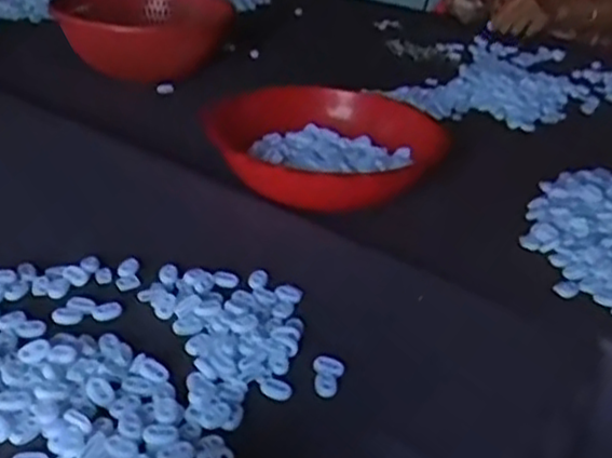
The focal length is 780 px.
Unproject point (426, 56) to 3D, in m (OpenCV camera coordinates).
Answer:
(0.204, -0.291, 1.334)

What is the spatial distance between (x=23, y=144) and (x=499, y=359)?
0.54m

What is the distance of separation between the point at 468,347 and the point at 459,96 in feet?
1.93

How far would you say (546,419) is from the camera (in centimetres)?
57.6

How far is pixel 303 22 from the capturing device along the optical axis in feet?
5.30

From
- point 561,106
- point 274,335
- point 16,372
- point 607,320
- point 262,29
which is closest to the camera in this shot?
point 16,372

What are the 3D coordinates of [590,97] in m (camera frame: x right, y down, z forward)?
(0.422, -0.194, 1.174)

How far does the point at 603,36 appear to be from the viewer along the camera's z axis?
1.39m

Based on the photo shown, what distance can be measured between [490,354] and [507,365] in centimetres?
1.5

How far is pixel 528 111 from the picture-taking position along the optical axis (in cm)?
109.0

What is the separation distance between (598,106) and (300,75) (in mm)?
672

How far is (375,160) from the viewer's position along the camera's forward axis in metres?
0.84

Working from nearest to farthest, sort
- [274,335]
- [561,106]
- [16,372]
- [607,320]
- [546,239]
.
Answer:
[16,372] < [274,335] < [607,320] < [546,239] < [561,106]

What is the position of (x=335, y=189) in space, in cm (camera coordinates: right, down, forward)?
(2.6, -3.6, 71.2)

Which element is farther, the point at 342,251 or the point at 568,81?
the point at 568,81

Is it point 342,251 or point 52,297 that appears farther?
point 342,251

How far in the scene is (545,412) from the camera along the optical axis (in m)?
0.58

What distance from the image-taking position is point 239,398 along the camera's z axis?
1.738 ft

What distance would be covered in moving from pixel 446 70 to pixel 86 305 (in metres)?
0.87

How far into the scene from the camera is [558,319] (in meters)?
0.67

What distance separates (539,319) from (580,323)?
0.04 meters

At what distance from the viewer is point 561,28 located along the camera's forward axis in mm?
1430
